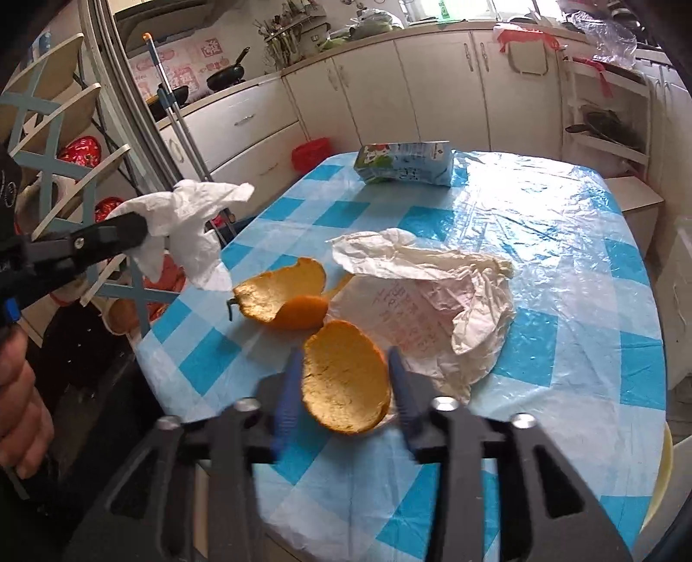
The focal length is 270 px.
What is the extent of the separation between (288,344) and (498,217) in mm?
232

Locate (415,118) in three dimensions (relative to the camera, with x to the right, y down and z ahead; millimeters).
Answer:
(350, -866, 1105)

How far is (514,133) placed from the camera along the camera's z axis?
0.871m

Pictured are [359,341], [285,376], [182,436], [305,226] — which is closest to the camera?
[182,436]

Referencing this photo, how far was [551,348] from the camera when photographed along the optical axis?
130 mm

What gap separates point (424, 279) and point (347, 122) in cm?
149.5

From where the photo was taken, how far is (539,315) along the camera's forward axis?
149 mm

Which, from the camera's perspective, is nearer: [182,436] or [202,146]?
[182,436]

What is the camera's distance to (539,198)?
0.759ft

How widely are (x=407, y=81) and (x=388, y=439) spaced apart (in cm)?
139.5

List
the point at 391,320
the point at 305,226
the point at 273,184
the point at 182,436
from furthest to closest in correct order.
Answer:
the point at 273,184 → the point at 305,226 → the point at 391,320 → the point at 182,436

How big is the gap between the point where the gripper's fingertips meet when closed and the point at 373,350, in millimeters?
18

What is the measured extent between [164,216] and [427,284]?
16.1cm

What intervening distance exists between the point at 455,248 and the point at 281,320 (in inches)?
6.24

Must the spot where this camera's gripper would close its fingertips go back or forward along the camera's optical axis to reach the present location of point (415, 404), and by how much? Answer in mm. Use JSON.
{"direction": "back", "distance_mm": 51}

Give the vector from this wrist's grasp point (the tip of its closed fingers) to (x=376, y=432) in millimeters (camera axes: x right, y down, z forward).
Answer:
(16, 43, 5)

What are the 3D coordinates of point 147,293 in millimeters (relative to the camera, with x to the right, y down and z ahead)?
(-385, 7, 413)

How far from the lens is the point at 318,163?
4.581 ft

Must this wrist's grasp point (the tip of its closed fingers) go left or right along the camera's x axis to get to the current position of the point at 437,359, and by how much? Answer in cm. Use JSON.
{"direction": "right", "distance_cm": 5.3}

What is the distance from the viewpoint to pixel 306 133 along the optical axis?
1.502 metres

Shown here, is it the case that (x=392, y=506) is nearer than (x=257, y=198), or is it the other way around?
(x=392, y=506)

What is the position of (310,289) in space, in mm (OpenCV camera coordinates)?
(-29, 0, 221)

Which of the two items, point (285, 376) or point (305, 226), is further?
point (305, 226)

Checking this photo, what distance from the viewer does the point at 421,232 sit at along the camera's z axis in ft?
0.823

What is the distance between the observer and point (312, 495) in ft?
0.376

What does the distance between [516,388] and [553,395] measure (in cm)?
2.6

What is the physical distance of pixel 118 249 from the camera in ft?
0.320
